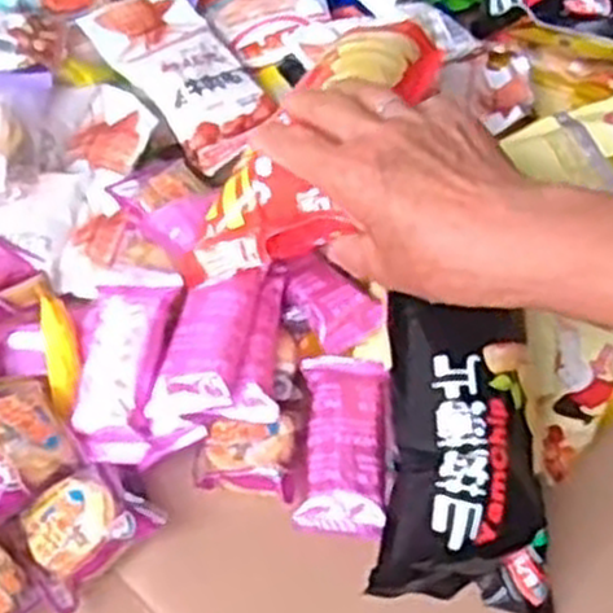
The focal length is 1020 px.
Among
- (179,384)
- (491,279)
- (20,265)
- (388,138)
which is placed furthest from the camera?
(20,265)

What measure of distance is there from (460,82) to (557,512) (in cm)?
32.2

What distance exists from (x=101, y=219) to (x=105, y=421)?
142mm

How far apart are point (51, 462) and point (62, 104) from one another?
0.24 m

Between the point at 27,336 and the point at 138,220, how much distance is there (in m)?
0.09

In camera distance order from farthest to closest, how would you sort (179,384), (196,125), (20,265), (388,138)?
(196,125), (20,265), (179,384), (388,138)

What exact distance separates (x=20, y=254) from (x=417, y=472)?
0.846ft

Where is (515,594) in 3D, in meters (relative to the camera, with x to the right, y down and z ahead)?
(0.090, 0.124, 0.453)

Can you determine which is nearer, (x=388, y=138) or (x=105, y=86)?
(x=388, y=138)

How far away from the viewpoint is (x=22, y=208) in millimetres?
567

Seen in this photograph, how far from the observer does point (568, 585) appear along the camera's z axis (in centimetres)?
47.8

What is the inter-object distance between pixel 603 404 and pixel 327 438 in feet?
0.47

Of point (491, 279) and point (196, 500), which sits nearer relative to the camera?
point (491, 279)

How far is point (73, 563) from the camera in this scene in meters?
0.45

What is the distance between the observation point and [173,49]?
0.64 m

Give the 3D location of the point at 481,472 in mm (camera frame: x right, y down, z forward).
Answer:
(72, 68, 427)

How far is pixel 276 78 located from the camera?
0.68 meters

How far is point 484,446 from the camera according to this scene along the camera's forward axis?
433 mm

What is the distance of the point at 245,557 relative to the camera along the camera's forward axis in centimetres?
47.5

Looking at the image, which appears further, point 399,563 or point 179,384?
point 179,384

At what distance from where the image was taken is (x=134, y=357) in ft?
1.60

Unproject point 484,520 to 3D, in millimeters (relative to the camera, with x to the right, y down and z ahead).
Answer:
(72, 87, 423)

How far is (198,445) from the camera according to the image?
0.49 m
